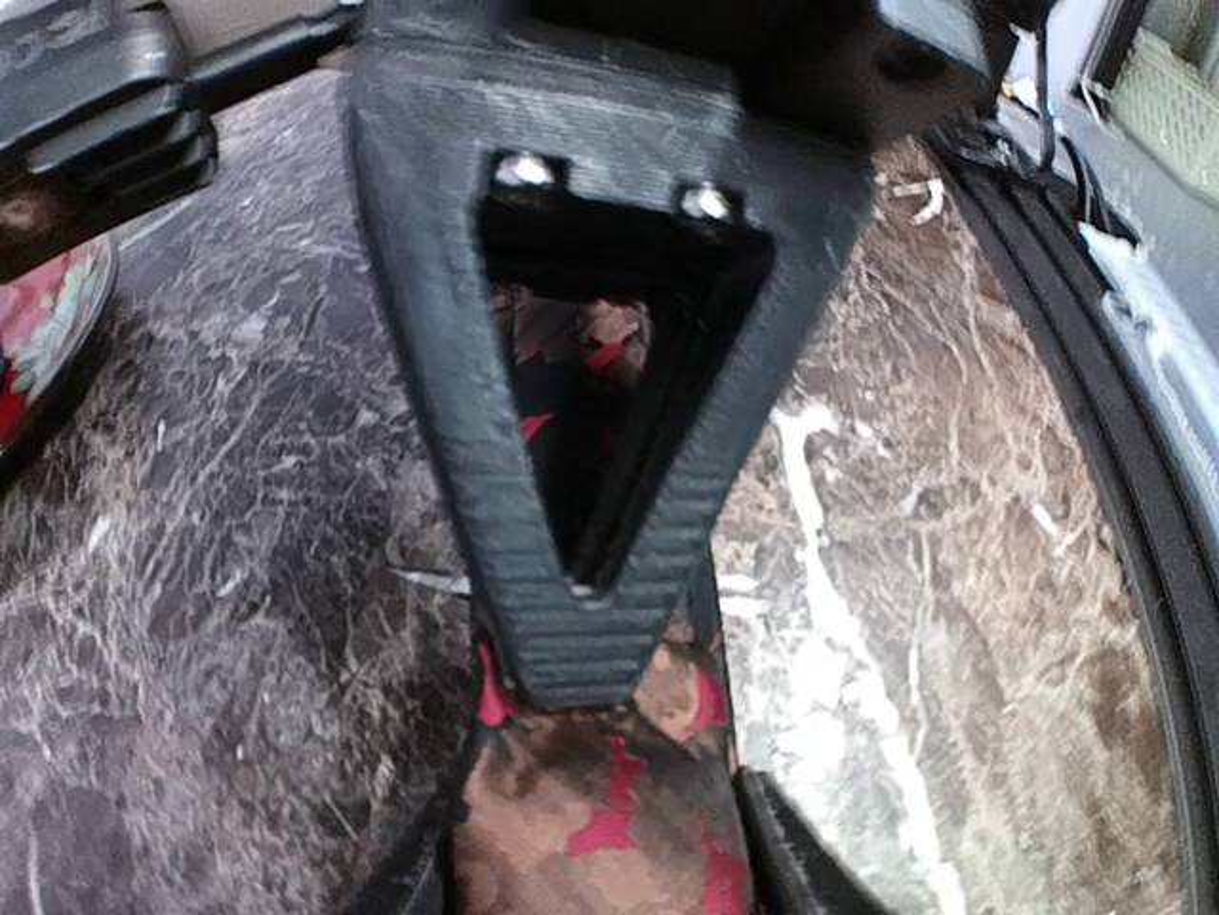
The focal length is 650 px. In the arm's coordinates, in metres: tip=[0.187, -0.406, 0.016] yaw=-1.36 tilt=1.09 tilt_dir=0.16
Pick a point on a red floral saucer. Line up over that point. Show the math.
Red floral saucer: pixel (52, 305)
Spot straight below the gripper: (608, 806)
Gap right in the picture ≈ -0.173 m
Gap up in the picture ≈ 0.119 m
Picture right, in the arm's axes = (cos(yaw), sin(yaw)) = (cos(-1.36), sin(-1.36)) = (0.209, -0.978)
Picture up, in the arm's axes = (-sin(yaw), cos(yaw)) = (0.978, 0.209)
Move = gap right × picture right + gap up × picture up = -0.173 × (0.209, -0.978) + 0.119 × (0.978, 0.209) = (0.080, 0.194) m
New position = tip + move = (0.187, -0.406) + (0.080, 0.194) = (0.267, -0.212) m
Distance to move = √(0.080² + 0.194²) = 0.210 m
Lined up already (within 0.02 m)? 0.210 ≥ 0.02, so no
